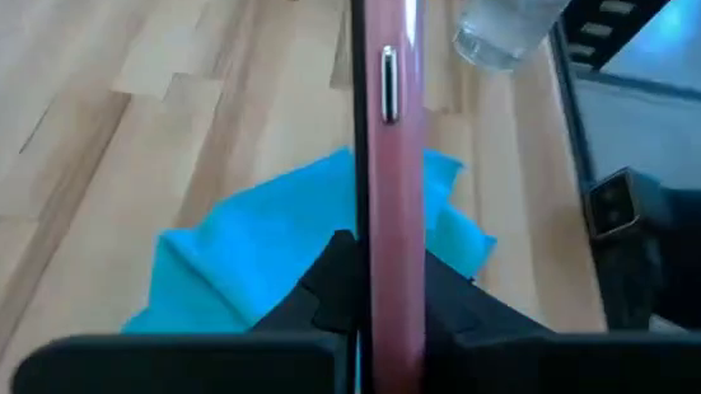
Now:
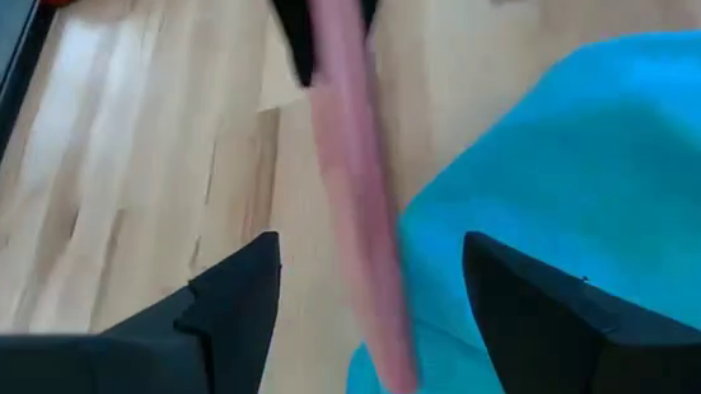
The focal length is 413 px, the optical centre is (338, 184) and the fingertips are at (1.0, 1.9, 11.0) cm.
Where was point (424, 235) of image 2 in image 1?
[221, 222]
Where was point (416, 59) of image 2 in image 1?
[264, 101]
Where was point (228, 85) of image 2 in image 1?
[86, 56]
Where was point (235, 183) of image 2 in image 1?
[61, 145]
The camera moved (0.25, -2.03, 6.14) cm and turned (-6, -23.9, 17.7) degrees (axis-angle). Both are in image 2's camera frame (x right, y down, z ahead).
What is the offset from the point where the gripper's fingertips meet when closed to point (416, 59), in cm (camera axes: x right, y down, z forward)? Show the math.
Match in image 1: (264, 101)
Lens distortion: small
Without the rotation = (264, 101) rotated by (6, 23.9, -17.7) degrees = (407, 55)
Parallax in x = 407 - 416 = -9 px, too small to triangulate
Estimated depth ≈ 28.1 cm
Right of the camera = (x - centre x) * depth / focal length = (416 - 338) * 28.1 / 413 = 5.3 cm
Down from the camera = (y - centre y) * depth / focal length = (59 - 184) * 28.1 / 413 = -8.5 cm
Offset = (right, down, depth) - fingertips = (5.3, -8.5, 28.1) - (1.0, 1.9, 11.0) = (4.3, -10.4, 17.1) cm
Would closing now pinch that exact spot? no
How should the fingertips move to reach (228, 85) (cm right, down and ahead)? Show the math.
Match in image 1: (86, 56)
Lens distortion: small, but the shift is too small to rely on once the turn is undone
Estimated depth ≈ 33.8 cm
Right of the camera = (x - centre x) * depth / focal length = (228 - 338) * 33.8 / 413 = -9.0 cm
Down from the camera = (y - centre y) * depth / focal length = (85 - 184) * 33.8 / 413 = -8.1 cm
Offset = (right, down, depth) - fingertips = (-9.0, -8.1, 33.8) - (1.0, 1.9, 11.0) = (-10.0, -10.0, 22.8) cm
Would closing now pinch that exact spot? no
